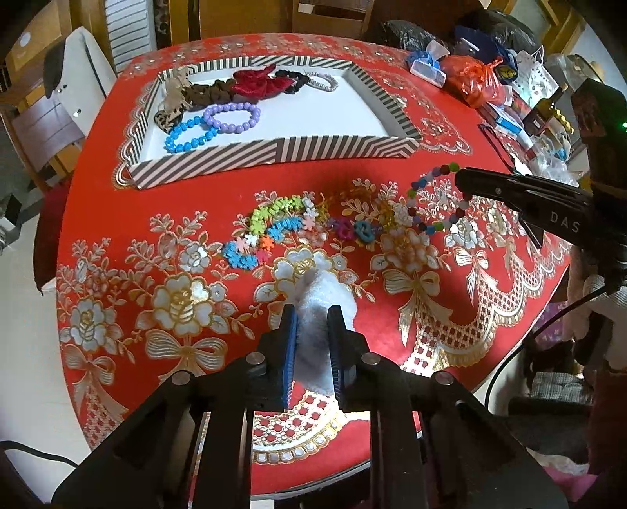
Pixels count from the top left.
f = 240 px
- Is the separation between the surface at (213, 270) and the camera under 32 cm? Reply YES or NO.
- YES
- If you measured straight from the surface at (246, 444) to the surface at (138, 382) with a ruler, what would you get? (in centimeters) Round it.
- 16 cm
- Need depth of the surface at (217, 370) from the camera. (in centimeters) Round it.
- 15 cm
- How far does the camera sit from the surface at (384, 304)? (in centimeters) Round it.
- 20 cm
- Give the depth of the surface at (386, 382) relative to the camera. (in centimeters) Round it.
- 6 cm
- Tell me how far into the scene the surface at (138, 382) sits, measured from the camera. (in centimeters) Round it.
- 13 cm
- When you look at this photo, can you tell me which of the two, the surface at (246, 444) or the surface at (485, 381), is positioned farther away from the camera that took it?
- The surface at (485, 381)
